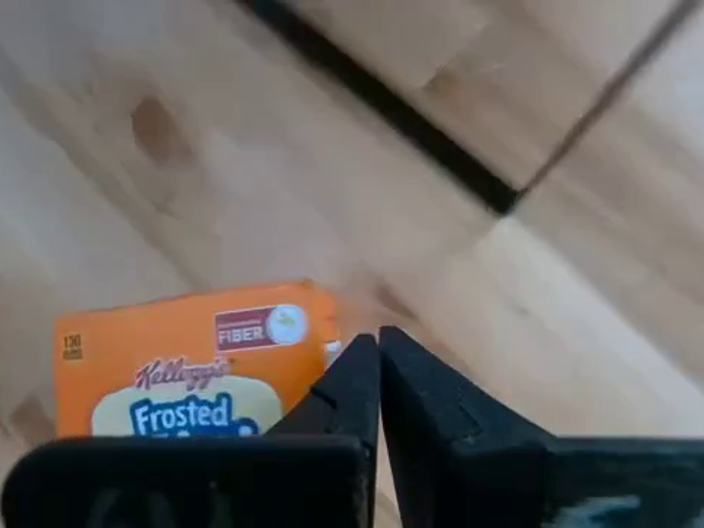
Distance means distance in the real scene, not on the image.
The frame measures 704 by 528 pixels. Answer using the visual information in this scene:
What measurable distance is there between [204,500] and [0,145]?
203 mm

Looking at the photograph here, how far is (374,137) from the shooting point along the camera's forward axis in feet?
0.537

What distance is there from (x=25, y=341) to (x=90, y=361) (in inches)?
2.77

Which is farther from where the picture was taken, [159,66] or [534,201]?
[159,66]

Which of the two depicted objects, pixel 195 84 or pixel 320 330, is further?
pixel 195 84

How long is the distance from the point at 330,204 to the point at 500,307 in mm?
65

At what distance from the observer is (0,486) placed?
162mm

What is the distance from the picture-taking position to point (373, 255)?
0.159m

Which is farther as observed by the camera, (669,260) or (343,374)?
(669,260)

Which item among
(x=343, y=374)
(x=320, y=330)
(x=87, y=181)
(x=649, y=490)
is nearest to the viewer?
(x=649, y=490)

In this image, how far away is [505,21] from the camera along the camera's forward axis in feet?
0.538

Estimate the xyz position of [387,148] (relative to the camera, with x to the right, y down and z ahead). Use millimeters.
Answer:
(12, -39, 163)

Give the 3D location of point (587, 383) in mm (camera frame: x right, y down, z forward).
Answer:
(72, 36, 147)

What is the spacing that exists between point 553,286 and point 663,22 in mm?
95

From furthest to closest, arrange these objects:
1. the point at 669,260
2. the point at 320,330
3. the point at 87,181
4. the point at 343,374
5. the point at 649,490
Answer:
the point at 87,181, the point at 669,260, the point at 320,330, the point at 343,374, the point at 649,490

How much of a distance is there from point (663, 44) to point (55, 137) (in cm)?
21.8

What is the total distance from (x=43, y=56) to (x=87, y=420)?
0.491 ft

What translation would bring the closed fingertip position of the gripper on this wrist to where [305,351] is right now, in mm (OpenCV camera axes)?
(-18, 3, 6)

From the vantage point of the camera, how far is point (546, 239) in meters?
0.154

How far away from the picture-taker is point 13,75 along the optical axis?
0.183 meters

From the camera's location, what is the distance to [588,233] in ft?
0.500

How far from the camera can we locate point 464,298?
0.154 meters

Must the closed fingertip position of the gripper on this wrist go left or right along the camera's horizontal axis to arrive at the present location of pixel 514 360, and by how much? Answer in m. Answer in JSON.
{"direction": "right", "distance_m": 0.044}

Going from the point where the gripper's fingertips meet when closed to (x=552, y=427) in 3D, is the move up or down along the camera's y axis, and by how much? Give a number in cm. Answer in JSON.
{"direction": "down", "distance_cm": 3.1}

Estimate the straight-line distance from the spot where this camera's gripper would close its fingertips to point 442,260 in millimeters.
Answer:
56

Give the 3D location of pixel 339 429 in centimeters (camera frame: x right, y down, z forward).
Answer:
(-0.2, 2.1, 6.1)

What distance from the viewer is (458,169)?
0.159m
